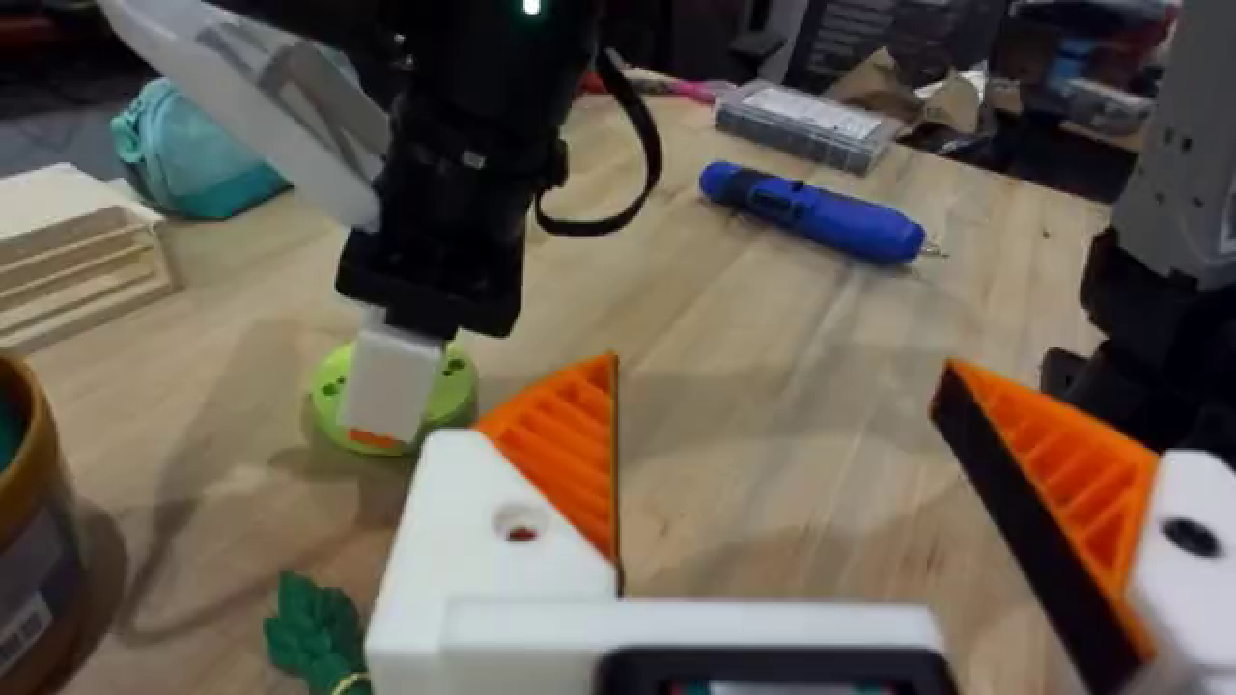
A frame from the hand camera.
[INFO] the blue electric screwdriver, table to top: 41 mm
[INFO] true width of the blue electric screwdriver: 43 mm
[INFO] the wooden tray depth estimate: 423 mm
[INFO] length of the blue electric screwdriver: 231 mm
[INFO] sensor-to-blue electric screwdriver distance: 591 mm
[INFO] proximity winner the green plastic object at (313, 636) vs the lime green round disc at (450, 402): the green plastic object
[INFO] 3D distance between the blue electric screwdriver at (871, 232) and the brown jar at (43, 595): 572 mm
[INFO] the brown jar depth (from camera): 240 mm
